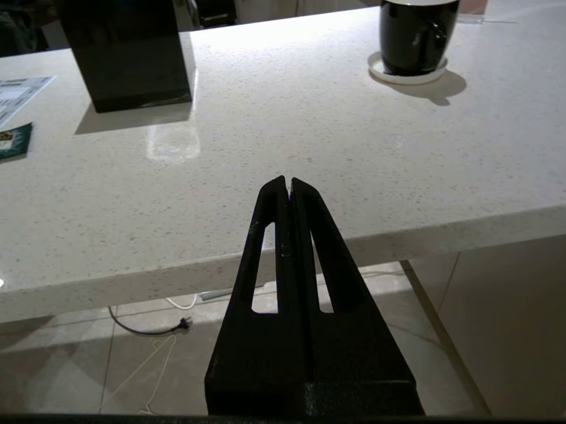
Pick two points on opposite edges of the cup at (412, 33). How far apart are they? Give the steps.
True size ≈ 8.2 cm
Edge pixels: (379, 33), (451, 33)
Size in pixels = 451 - 379 = 72 px
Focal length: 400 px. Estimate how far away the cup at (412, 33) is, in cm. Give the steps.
Distance = focal length · true size / size in pixels = 400 · 8.2 / 72 = 45.6 cm
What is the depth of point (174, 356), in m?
1.186
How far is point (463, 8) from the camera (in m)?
0.666
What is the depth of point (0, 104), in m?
0.597
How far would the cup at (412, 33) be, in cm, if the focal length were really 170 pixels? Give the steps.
Distance = focal length · true size / size in pixels = 170 · 8.2 / 72 = 19.4 cm
